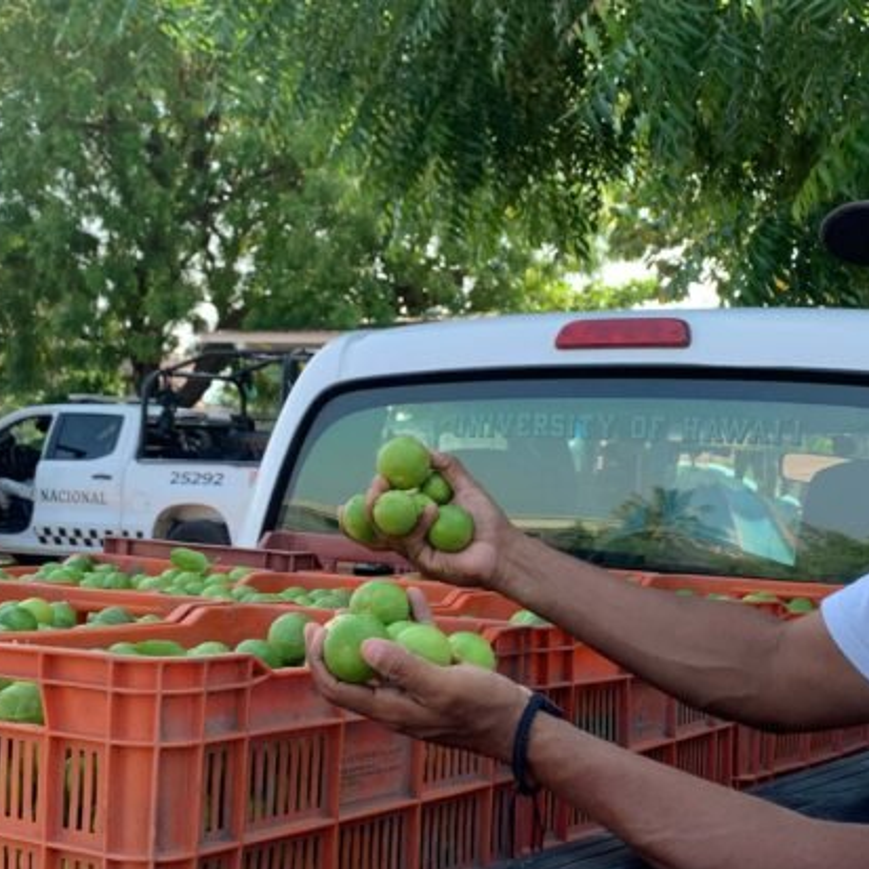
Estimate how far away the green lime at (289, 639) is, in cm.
243.8
